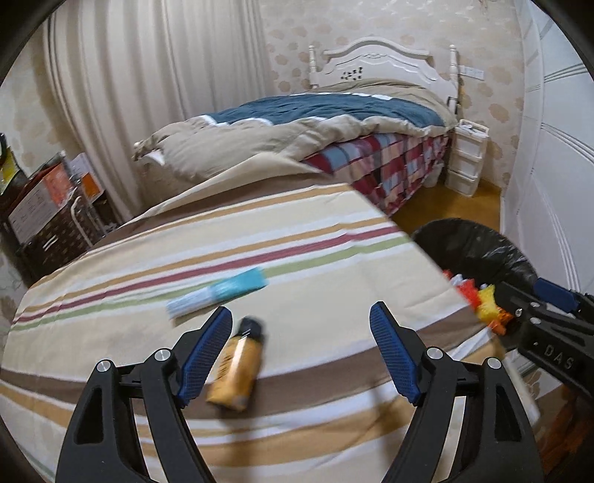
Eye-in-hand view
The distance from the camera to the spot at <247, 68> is 1690 mm.
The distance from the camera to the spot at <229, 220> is 284 mm.
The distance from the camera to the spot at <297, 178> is 336 mm.
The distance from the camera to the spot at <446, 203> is 1364 mm.
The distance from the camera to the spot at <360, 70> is 1634 mm.
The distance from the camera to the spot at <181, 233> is 278 mm.
